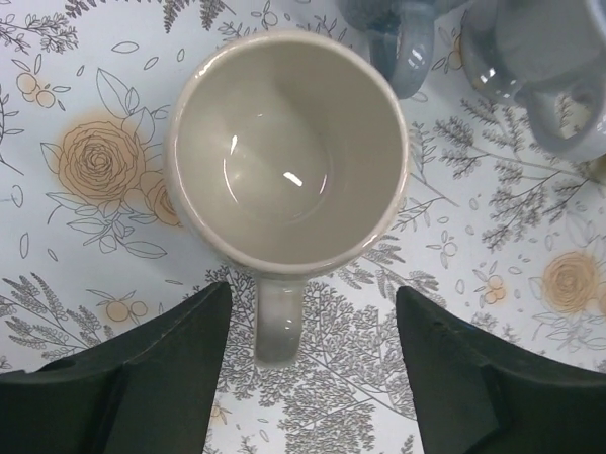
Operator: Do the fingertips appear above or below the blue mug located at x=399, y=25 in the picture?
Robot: Below
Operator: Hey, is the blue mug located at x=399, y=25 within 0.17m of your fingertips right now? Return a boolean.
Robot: True
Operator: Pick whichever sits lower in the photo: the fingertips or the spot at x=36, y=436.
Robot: The spot at x=36, y=436
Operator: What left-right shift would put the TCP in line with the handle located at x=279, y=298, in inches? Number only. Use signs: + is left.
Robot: +0.5
